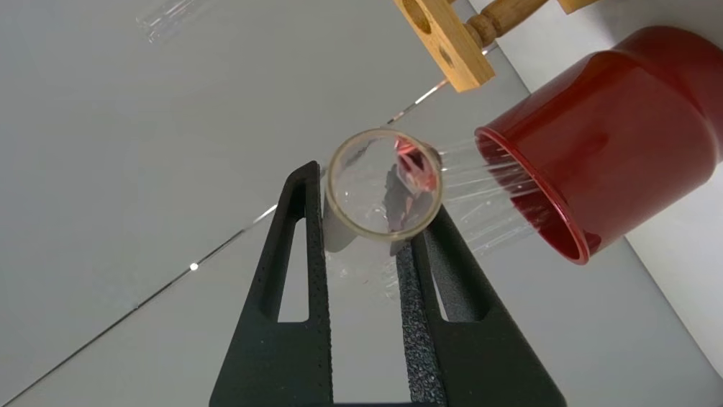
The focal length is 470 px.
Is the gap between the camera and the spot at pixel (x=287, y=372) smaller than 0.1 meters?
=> yes
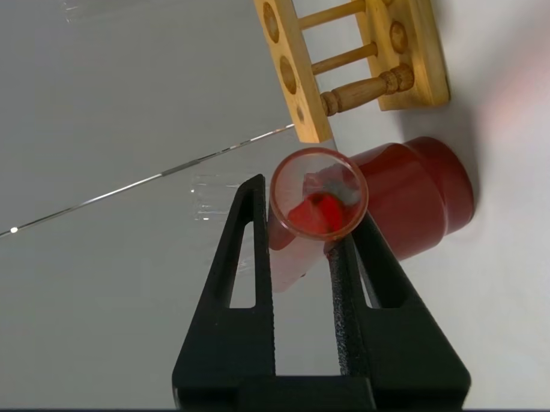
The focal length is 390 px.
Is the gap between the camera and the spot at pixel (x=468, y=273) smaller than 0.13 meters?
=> no
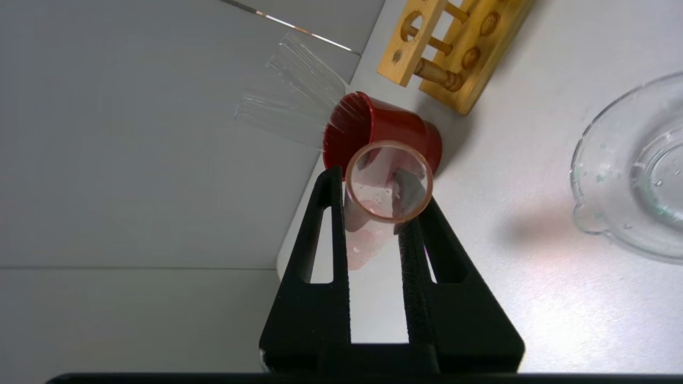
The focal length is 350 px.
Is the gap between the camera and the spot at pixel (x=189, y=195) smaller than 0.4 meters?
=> no
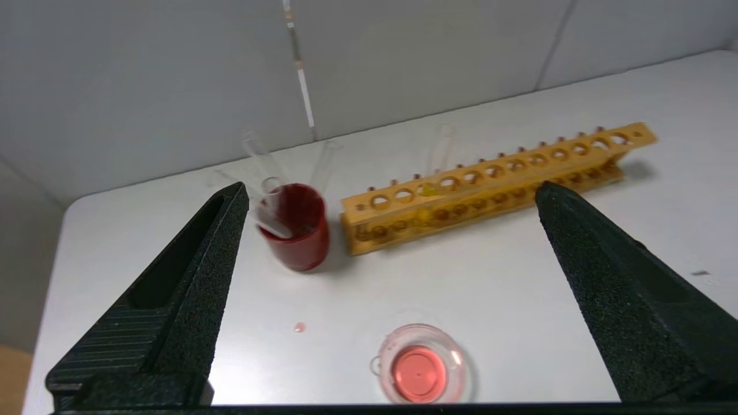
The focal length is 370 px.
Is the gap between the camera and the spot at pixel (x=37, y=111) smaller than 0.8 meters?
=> yes
